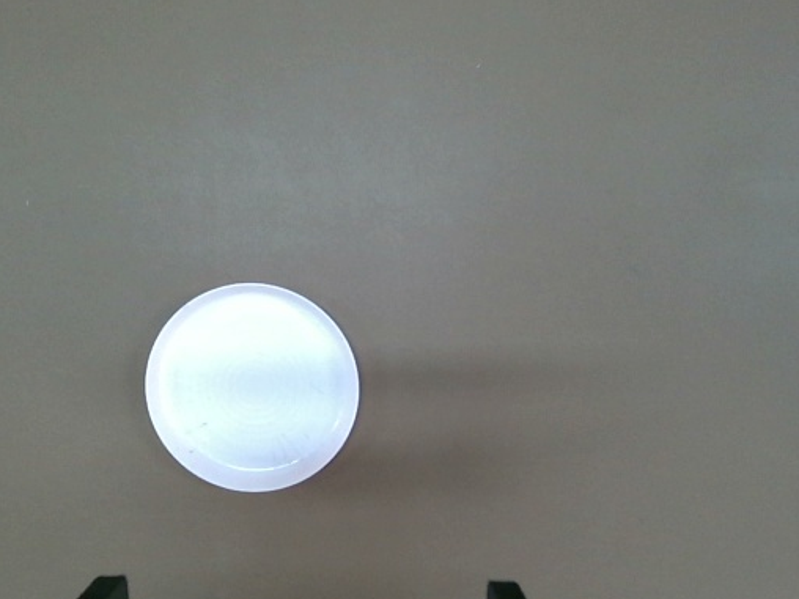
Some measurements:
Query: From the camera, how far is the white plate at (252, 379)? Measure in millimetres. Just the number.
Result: 545
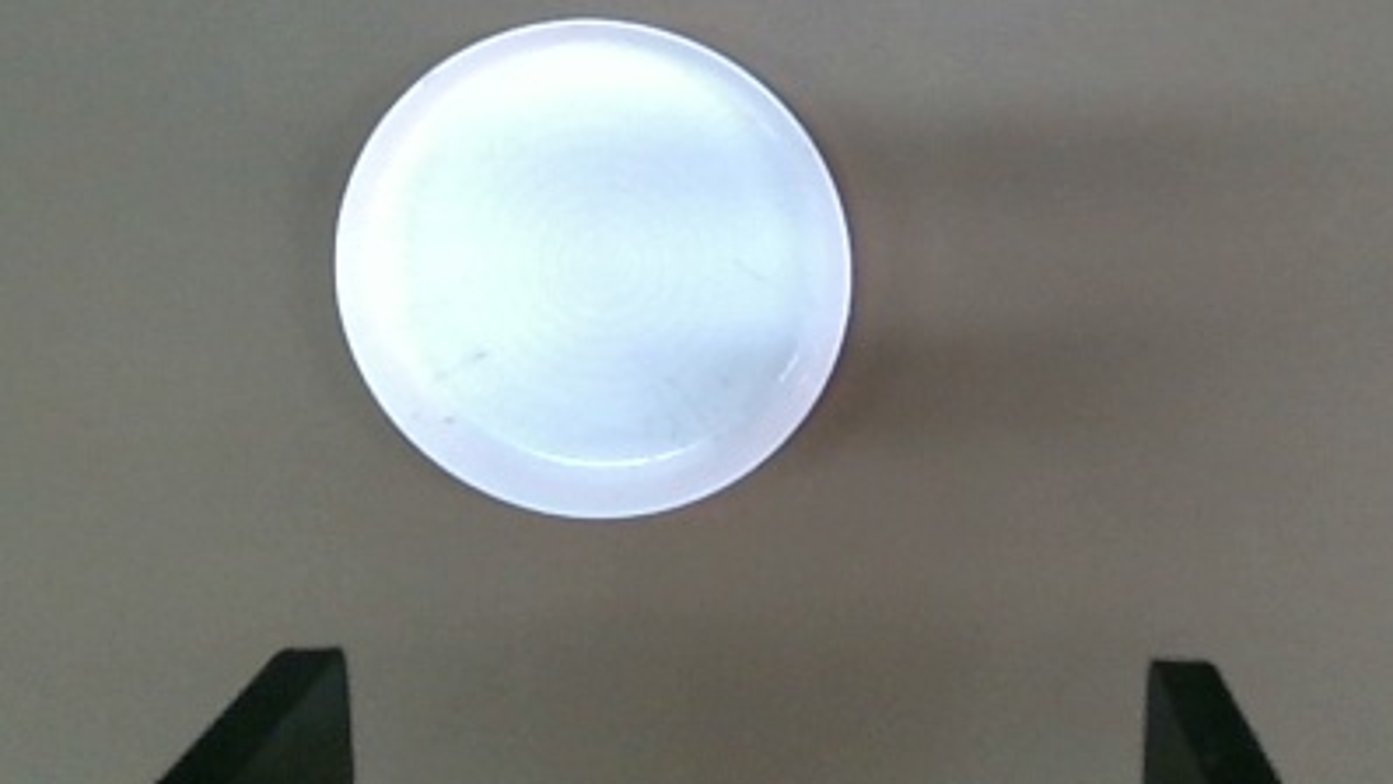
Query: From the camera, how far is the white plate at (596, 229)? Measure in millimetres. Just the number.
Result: 502
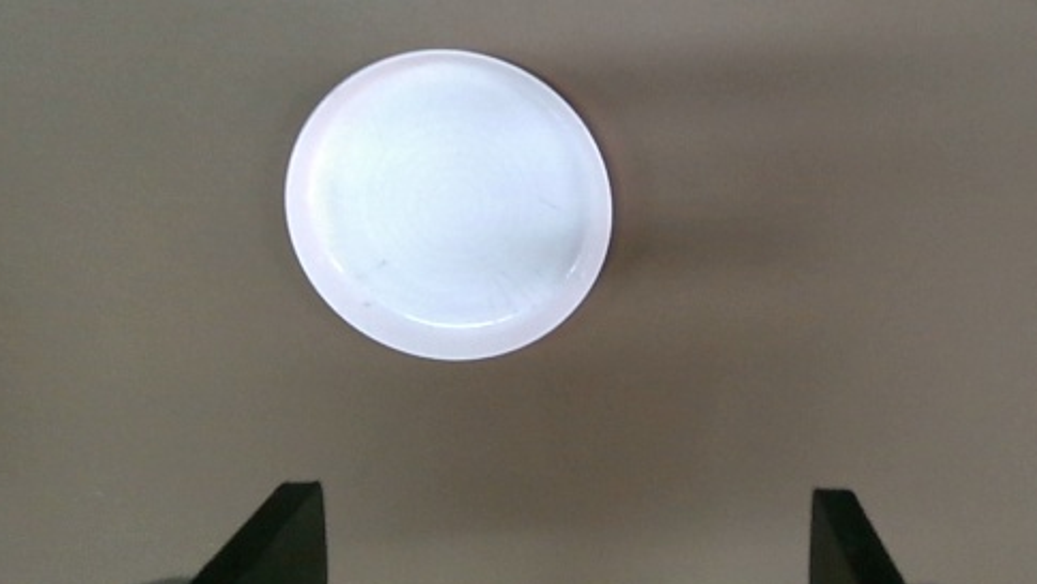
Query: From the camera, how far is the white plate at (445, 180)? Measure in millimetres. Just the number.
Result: 484
